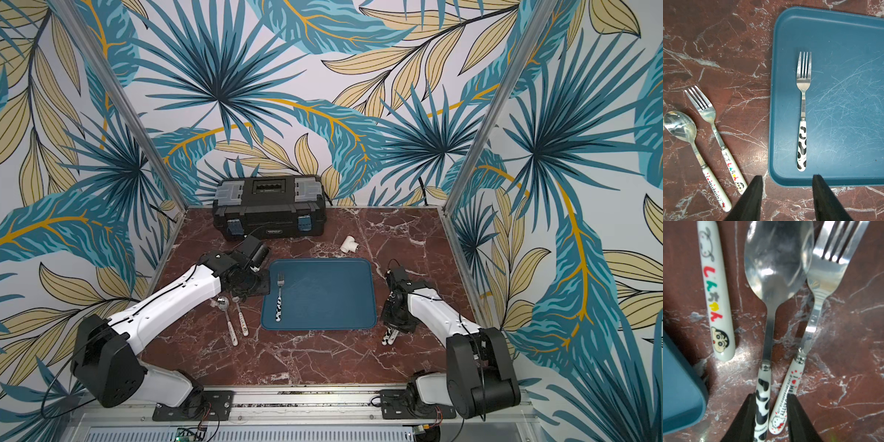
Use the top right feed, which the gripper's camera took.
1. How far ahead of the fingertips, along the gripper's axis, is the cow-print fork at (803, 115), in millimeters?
I'd say 114 mm.
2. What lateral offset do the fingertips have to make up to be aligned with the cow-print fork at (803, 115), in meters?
Looks like 0.026 m right.
